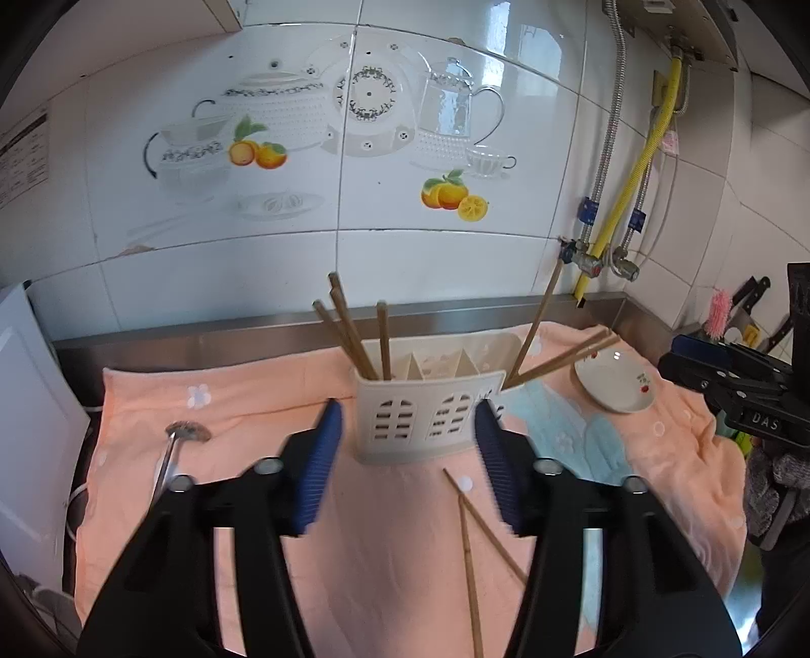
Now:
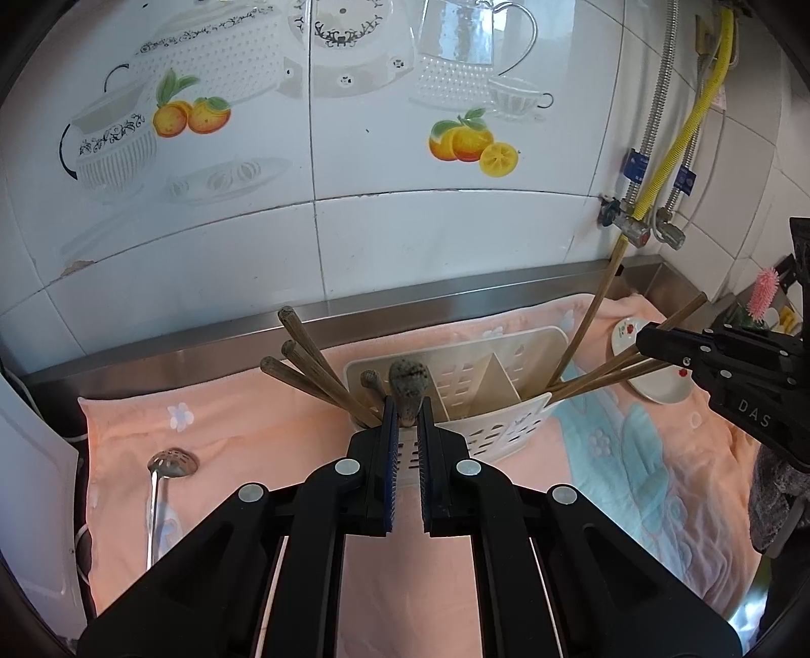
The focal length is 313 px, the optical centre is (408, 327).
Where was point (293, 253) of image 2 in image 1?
[317, 268]
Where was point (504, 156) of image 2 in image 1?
[477, 205]
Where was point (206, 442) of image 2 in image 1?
[220, 418]
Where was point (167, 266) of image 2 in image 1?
[218, 264]
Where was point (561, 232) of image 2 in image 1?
[526, 268]
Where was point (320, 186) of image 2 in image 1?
[343, 219]
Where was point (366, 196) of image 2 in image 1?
[375, 230]
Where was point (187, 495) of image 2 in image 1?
[197, 460]
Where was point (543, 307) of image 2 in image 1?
[512, 330]
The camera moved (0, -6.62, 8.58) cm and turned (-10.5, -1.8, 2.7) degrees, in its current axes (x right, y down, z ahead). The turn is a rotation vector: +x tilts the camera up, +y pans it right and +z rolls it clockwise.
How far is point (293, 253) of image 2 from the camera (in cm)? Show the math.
Match in image 1: (317, 268)
Lens distortion: too large to triangulate
Depth ≈ 26.7 cm
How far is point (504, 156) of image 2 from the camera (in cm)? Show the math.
Match in image 1: (477, 205)
Lens distortion: too large to triangulate
Depth ≈ 26.4 cm
